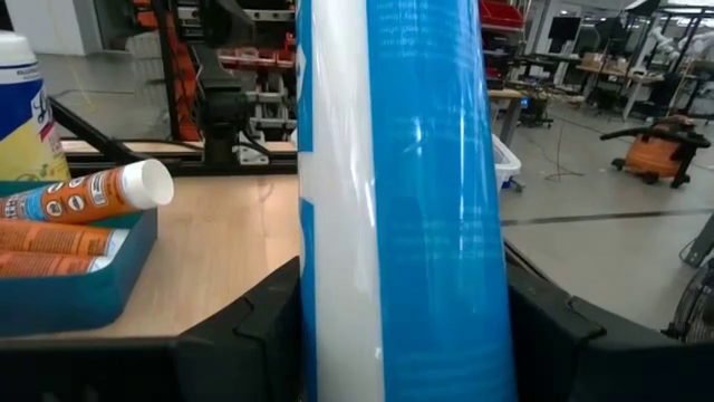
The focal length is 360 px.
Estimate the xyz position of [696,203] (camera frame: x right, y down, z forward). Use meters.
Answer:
(2.812, -0.005, 2.964)

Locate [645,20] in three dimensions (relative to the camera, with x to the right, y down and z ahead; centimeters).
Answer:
(341.2, -218.9, 424.2)

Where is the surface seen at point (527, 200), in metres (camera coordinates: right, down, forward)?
(1.276, -0.029, 2.723)

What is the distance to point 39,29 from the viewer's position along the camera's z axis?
413.7 centimetres

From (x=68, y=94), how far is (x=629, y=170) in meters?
5.50

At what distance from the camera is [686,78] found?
4.24 metres

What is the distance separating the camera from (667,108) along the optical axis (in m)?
4.39

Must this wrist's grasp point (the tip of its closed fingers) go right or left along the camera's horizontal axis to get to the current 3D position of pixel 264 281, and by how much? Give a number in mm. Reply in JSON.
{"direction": "left", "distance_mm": 32}

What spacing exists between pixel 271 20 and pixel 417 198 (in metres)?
0.39

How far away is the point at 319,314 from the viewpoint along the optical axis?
0.236ft

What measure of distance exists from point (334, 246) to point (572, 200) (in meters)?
3.21

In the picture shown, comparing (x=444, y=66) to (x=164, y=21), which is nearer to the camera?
(x=444, y=66)

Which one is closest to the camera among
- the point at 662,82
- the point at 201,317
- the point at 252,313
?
the point at 252,313

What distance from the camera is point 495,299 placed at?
7.1cm

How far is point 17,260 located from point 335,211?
37.4cm

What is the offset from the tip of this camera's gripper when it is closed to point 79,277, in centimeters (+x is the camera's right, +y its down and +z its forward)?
(-23.8, 4.1, 18.0)

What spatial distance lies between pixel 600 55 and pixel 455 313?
5.77 m

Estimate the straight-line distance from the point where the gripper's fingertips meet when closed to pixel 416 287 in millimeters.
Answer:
42

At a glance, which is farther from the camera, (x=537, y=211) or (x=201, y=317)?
(x=537, y=211)

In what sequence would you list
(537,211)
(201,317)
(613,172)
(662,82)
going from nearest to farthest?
1. (201,317)
2. (537,211)
3. (613,172)
4. (662,82)

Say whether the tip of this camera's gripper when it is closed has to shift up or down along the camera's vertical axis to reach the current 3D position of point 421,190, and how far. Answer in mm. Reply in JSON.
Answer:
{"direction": "up", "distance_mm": 21}

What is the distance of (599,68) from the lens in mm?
4597

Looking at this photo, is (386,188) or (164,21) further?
(164,21)

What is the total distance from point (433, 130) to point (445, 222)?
1.9 cm

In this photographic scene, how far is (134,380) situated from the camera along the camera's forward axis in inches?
1.37

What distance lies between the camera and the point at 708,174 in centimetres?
361.8

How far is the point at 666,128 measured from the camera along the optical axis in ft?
10.54
